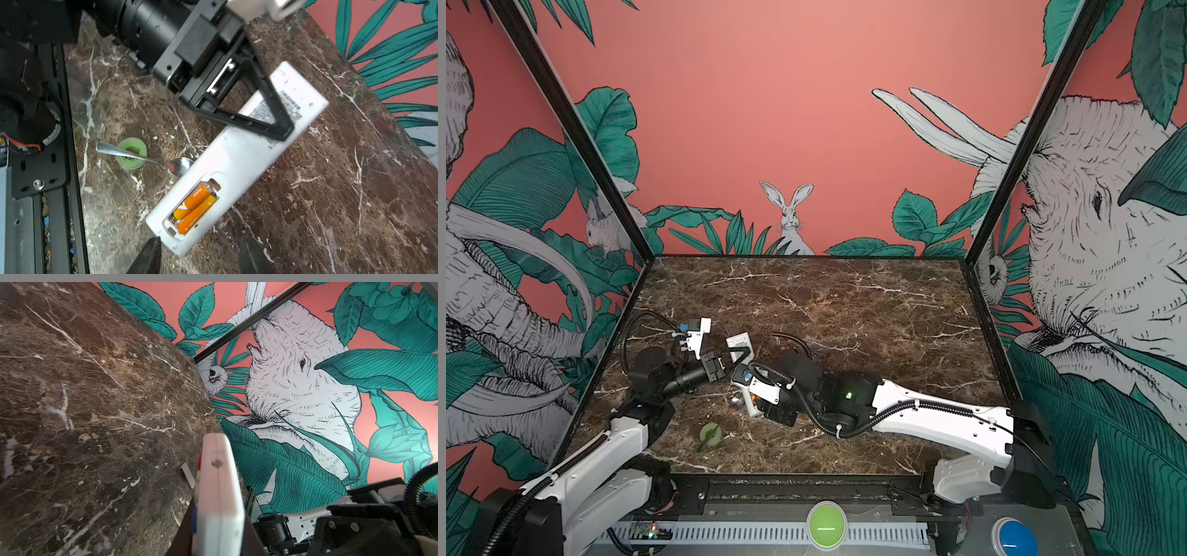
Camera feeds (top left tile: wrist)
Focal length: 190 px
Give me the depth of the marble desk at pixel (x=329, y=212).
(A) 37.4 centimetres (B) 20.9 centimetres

A

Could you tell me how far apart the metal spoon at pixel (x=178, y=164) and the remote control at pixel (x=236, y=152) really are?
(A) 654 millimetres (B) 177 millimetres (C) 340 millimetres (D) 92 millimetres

B

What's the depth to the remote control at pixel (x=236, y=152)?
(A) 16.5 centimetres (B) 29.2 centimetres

A

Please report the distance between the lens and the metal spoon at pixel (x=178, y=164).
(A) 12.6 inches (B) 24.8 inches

A

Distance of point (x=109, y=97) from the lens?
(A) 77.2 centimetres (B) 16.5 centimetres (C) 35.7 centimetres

C

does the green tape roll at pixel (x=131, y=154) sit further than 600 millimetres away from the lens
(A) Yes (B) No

B

